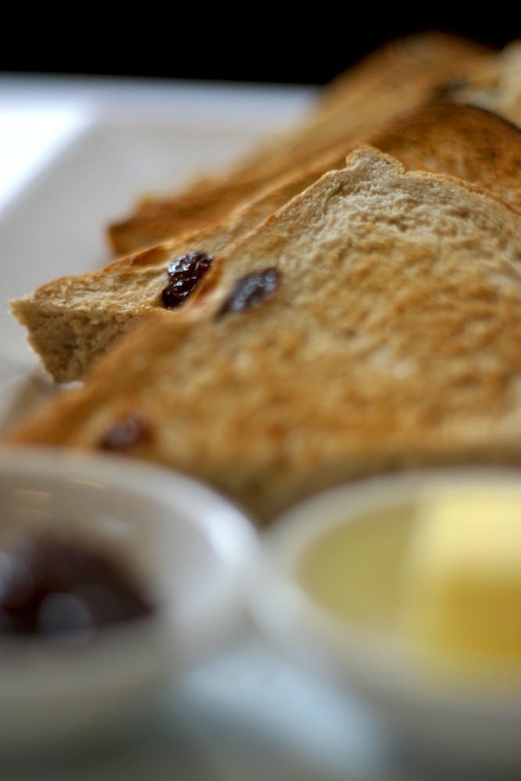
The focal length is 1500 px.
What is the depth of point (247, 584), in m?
0.20
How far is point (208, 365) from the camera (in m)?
0.23
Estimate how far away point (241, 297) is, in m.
0.25
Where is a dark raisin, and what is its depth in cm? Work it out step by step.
Position in the image: (251, 290)
Opposite edges: (219, 314), (278, 272)
Apparent size = √((278 - 219)² + (314 - 272)²) = 72 px
Physical size ≈ 1.2 cm
Distance = focal length × physical size / apparent size = 1500 × 1.2 / 72 = 25.0 cm
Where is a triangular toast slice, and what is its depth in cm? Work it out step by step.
Position in the image: (315, 135)
Opposite edges: (115, 247), (471, 41)
Apparent size = √((471 - 115)² + (247 - 41)²) = 411 px
Physical size ≈ 10.3 cm
Distance = focal length × physical size / apparent size = 1500 × 10.3 / 411 = 37.6 cm
